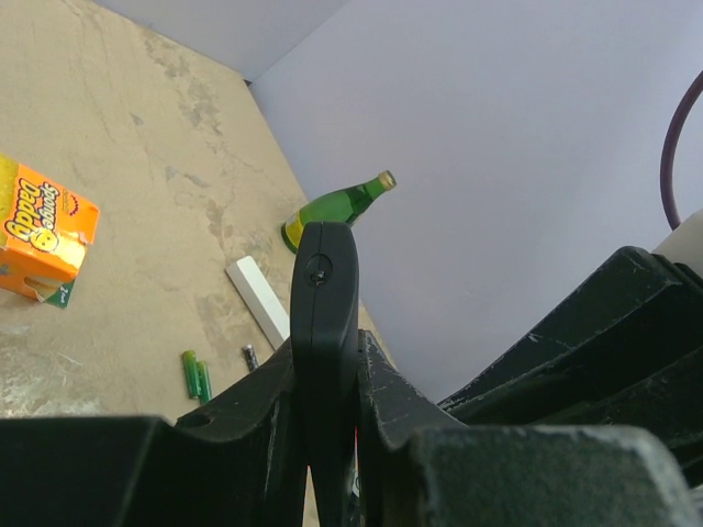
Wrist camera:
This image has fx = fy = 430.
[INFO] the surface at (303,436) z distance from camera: 0.100 m
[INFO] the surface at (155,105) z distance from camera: 0.536 m
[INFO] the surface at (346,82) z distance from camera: 0.801 m
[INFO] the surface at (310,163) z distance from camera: 0.840 m
